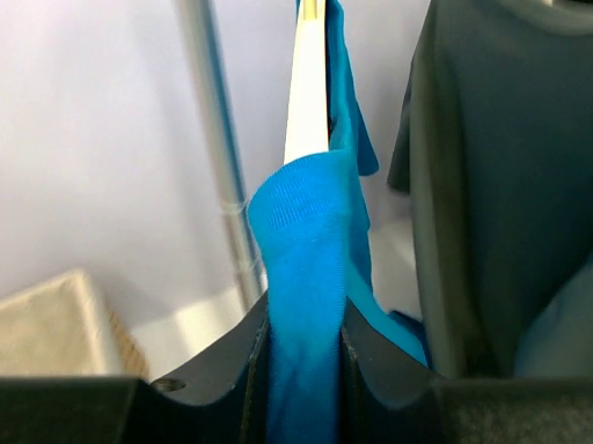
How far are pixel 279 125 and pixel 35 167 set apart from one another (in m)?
0.269

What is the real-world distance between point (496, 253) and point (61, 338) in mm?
504

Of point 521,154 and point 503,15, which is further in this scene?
point 521,154

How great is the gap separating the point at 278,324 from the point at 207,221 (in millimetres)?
500

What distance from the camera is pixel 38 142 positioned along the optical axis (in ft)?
1.506

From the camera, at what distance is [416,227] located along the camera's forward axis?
46.3 centimetres

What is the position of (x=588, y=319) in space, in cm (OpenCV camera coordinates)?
(16.9, 5.6, 25.0)

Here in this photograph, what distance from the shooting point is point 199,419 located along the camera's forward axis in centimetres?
4.3

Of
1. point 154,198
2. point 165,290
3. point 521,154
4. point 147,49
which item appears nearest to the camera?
point 521,154

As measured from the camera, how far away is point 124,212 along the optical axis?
544 mm

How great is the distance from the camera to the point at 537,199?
1.094 feet

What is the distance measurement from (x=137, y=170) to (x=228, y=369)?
0.475 metres

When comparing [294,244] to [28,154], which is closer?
[294,244]

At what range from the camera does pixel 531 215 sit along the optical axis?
1.136ft

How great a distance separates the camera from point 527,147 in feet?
1.061

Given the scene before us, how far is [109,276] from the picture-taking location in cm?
59.4

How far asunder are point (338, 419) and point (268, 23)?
18.05 inches

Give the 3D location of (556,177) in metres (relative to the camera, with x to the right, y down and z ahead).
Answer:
(0.183, -0.031, 0.311)

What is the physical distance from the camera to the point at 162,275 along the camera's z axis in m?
0.629

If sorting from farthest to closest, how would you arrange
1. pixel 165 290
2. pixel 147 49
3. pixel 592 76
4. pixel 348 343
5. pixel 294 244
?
1. pixel 165 290
2. pixel 147 49
3. pixel 592 76
4. pixel 294 244
5. pixel 348 343

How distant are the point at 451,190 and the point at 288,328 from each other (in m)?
0.331

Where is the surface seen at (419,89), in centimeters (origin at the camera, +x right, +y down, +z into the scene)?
(10.1, -10.8, 37.1)

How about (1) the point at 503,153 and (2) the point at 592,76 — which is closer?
(2) the point at 592,76
